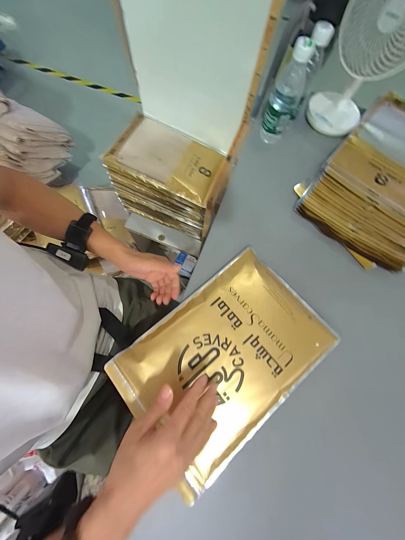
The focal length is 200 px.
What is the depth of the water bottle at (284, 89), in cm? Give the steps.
Opposite edges: (310, 38), (265, 142)
Real size ~ 25.1 cm
Size in pixels = sqrt((310 - 265)**2 + (142 - 38)**2) = 113 px
Distance from the camera = focal length * real size / size in pixels = 200 * 25.1 / 113 = 44.4 cm
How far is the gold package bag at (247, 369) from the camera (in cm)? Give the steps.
Opposite edges: (337, 335), (180, 493)
Real size ~ 39.4 cm
Size in pixels = sqrt((337 - 180)**2 + (493 - 335)**2) = 223 px
Distance from the camera = focal length * real size / size in pixels = 200 * 39.4 / 223 = 35.3 cm
